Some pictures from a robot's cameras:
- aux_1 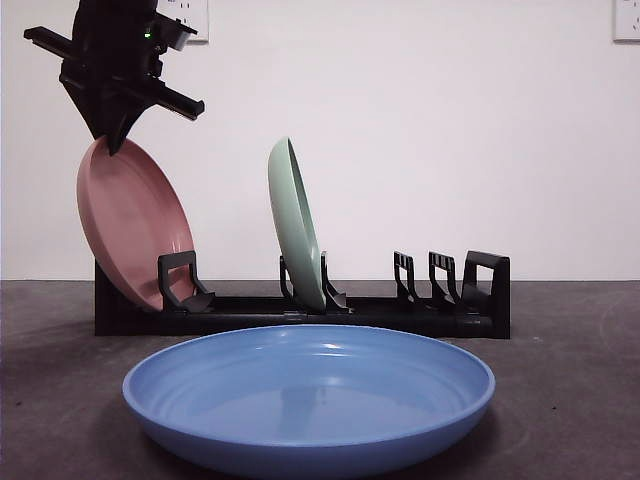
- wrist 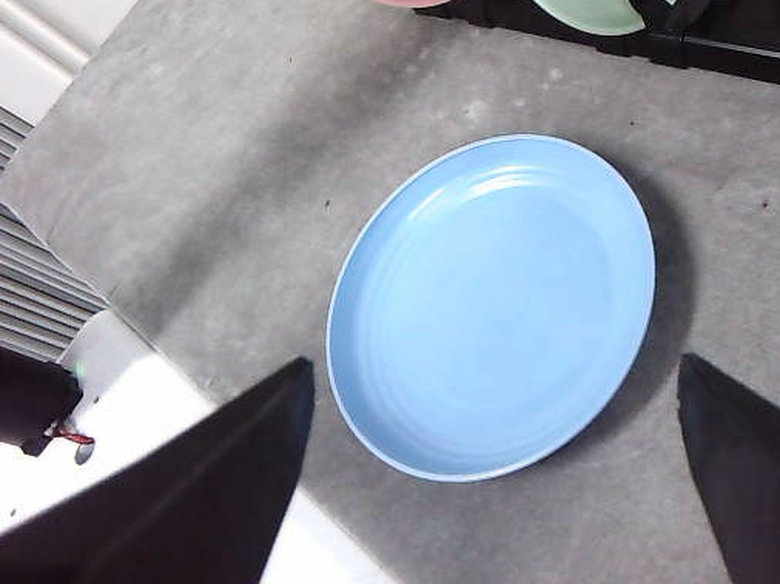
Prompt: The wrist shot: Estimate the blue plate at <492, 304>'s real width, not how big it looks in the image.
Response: approximately 19.5 centimeters

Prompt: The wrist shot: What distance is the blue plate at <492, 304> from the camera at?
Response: approximately 39.3 centimeters

